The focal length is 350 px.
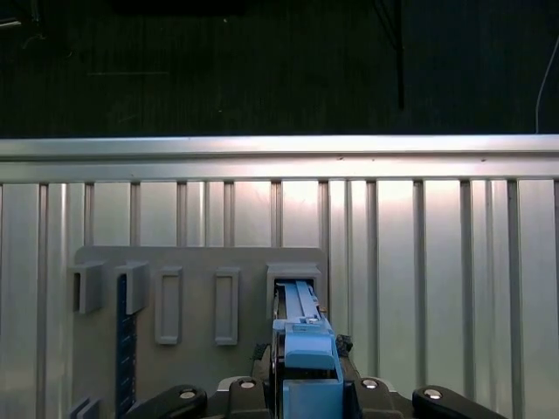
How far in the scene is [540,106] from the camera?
1.099 meters

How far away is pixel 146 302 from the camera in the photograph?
276mm

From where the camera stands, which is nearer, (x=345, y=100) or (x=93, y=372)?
(x=93, y=372)

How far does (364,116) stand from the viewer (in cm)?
109.5

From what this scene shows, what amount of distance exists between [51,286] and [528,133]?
4.327ft

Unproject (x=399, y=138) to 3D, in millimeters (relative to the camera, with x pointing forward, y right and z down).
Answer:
(289, 102, -64)

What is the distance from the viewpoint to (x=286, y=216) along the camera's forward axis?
0.949 ft

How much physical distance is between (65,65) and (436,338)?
4.249 feet

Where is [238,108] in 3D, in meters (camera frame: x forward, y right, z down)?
(1.098, -0.128, -0.336)

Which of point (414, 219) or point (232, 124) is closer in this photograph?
point (414, 219)

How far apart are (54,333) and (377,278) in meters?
0.274

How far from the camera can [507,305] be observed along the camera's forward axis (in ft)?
0.944

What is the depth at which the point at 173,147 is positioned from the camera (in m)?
0.289

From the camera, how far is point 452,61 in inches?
43.35

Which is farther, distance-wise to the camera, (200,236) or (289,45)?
(289,45)

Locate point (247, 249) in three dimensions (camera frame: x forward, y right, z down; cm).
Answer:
(28.0, -2.5, 2.8)

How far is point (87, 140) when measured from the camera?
0.952 feet

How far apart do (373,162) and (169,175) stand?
0.171 metres

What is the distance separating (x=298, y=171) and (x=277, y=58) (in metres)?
0.935

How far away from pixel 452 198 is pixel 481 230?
0.120 feet

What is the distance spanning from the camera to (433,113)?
43.13 inches
